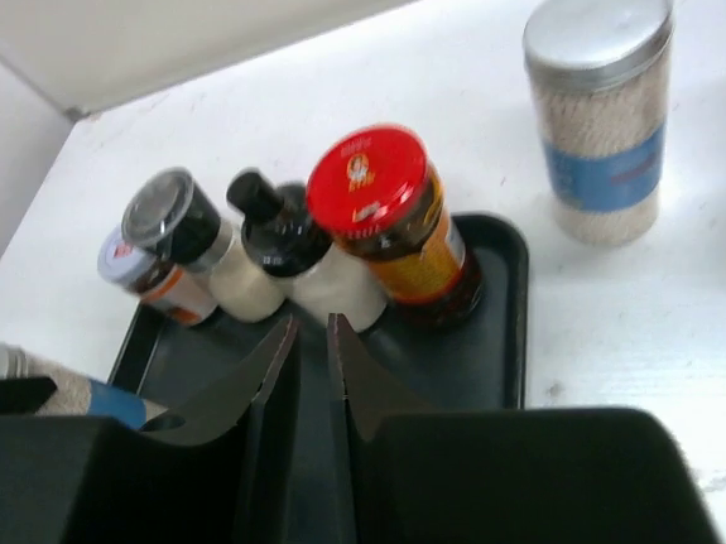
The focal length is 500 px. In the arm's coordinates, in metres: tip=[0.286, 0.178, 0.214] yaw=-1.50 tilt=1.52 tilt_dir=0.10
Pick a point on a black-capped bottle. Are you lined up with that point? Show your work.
Black-capped bottle: at (323, 279)
Going straight down, the gripper lands at: (476, 468)
Error right in the image ≈ -0.056 m
Error up in the image ≈ 0.101 m
Image right, in the arm's axes = (cos(yaw), sin(yaw)) = (cos(-1.50), sin(-1.50)) = (0.071, -0.997)
Image up, in the arm's axes = (-sin(yaw), cos(yaw)) = (0.997, 0.071)
Move = error right × image right + error up × image up = -0.056 × (0.071, -0.997) + 0.101 × (0.997, 0.071) = (0.097, 0.063) m
New position = tip + move = (0.286, 0.178) + (0.097, 0.063) = (0.383, 0.241) m
Distance to move = √(0.097² + 0.063²) = 0.116 m
Lined up (within 0.02 m)? 0.116 ≥ 0.02, so no
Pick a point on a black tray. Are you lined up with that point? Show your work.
Black tray: at (467, 367)
Going straight down, the gripper lands at: (476, 468)
Error right in the image ≈ 0.006 m
Error up in the image ≈ 0.060 m
Image right, in the arm's axes = (cos(yaw), sin(yaw)) = (cos(-1.50), sin(-1.50)) = (0.071, -0.997)
Image up, in the arm's axes = (-sin(yaw), cos(yaw)) = (0.997, 0.071)
Move = error right × image right + error up × image up = 0.006 × (0.071, -0.997) + 0.060 × (0.997, 0.071) = (0.060, -0.002) m
New position = tip + move = (0.286, 0.178) + (0.060, -0.002) = (0.346, 0.176) m
Distance to move = √(0.060² + (-0.002)²) = 0.060 m
Lined up (within 0.02 m)? 0.060 ≥ 0.02, so no
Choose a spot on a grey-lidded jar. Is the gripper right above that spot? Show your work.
Grey-lidded jar: at (599, 37)
Going straight down, the gripper lands at: (476, 468)
Error right in the image ≈ 0.115 m
Error up in the image ≈ 0.124 m
Image right, in the arm's axes = (cos(yaw), sin(yaw)) = (cos(-1.50), sin(-1.50)) = (0.071, -0.997)
Image up, in the arm's axes = (-sin(yaw), cos(yaw)) = (0.997, 0.071)
Move = error right × image right + error up × image up = 0.115 × (0.071, -0.997) + 0.124 × (0.997, 0.071) = (0.132, -0.106) m
New position = tip + move = (0.286, 0.178) + (0.132, -0.106) = (0.418, 0.072) m
Distance to move = √(0.132² + (-0.106)²) = 0.169 m
Lined up (within 0.02 m)? 0.169 ≥ 0.02, so no
